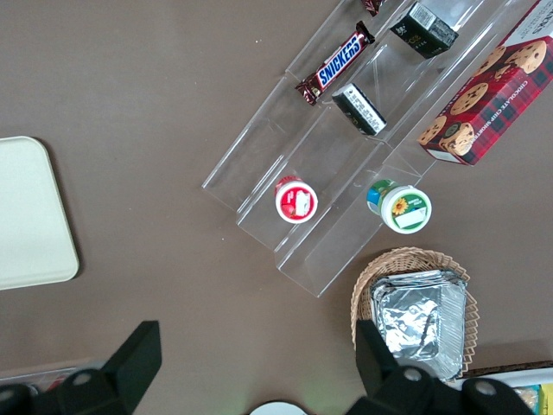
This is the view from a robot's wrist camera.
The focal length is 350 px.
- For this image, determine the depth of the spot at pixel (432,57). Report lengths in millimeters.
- 496 mm
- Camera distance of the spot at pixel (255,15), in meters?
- 0.531 m
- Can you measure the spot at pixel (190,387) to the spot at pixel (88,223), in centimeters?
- 36.9 cm
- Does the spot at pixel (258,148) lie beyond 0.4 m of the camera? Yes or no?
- Yes
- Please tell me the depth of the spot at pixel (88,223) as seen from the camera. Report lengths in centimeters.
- 59.1 cm
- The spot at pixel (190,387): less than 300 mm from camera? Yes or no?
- No
